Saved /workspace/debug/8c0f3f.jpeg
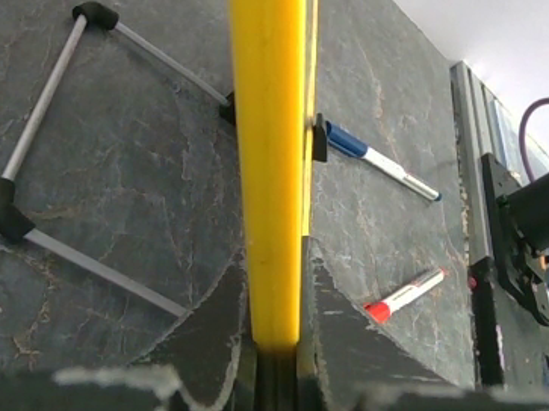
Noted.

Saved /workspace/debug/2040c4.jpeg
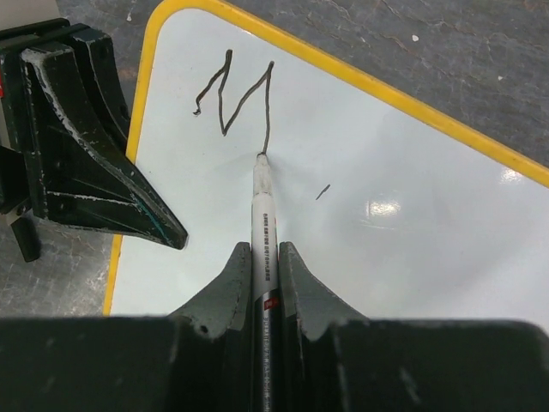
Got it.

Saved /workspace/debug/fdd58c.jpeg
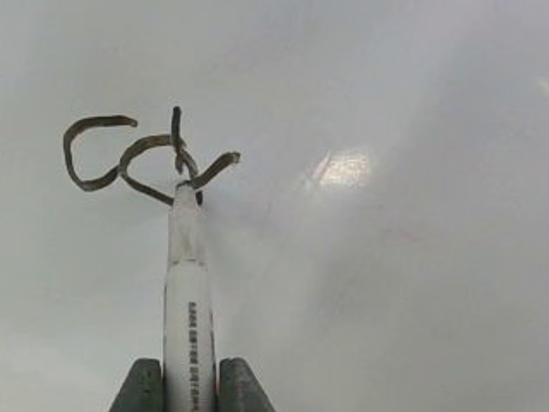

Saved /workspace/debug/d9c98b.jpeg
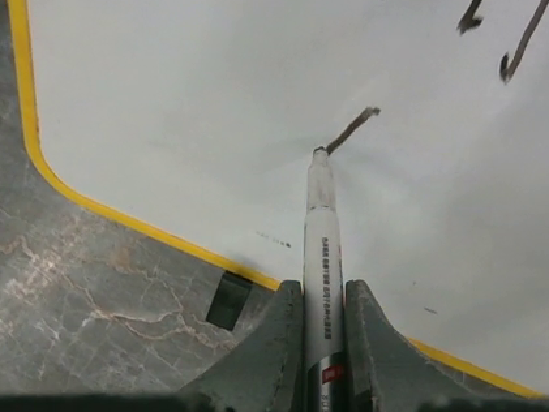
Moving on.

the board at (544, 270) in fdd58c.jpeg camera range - 176 millimeters
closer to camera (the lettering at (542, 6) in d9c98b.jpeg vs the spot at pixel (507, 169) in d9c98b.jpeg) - the lettering at (542, 6) in d9c98b.jpeg
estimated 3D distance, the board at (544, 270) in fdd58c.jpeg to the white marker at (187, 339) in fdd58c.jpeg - 89 millimeters
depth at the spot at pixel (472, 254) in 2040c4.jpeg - 172 millimeters
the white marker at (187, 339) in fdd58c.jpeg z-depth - 135 millimeters
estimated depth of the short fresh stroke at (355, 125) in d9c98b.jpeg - 175 millimeters
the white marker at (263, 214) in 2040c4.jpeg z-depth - 143 millimeters
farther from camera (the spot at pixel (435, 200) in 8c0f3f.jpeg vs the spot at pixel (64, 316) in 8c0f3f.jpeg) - the spot at pixel (435, 200) in 8c0f3f.jpeg
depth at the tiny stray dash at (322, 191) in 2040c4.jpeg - 173 millimeters
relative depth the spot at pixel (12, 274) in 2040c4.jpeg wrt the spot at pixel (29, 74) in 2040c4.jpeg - 168 millimeters
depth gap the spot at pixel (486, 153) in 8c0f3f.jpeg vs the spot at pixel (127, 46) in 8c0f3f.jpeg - 363 millimeters
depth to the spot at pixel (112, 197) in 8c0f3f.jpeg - 290 millimeters
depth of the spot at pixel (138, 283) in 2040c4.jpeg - 268 millimeters
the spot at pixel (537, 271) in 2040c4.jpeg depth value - 166 millimeters
